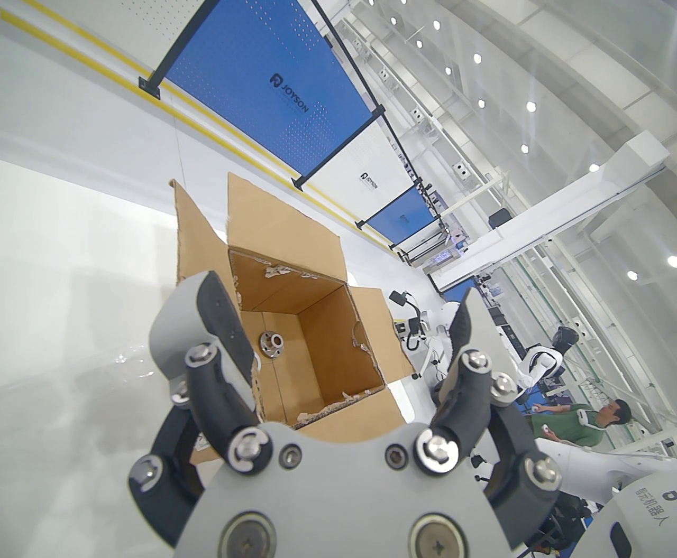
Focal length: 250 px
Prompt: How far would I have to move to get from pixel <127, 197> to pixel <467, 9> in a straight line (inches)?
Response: About 279.4 inches.

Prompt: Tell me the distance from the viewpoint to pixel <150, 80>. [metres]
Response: About 1.541 metres.

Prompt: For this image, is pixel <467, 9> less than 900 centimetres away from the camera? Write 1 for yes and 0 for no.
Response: 1

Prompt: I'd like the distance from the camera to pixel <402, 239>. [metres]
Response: About 4.596 metres.

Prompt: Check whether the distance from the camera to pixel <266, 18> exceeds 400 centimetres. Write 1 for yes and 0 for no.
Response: 0

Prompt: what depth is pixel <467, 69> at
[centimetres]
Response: About 543.4 centimetres.

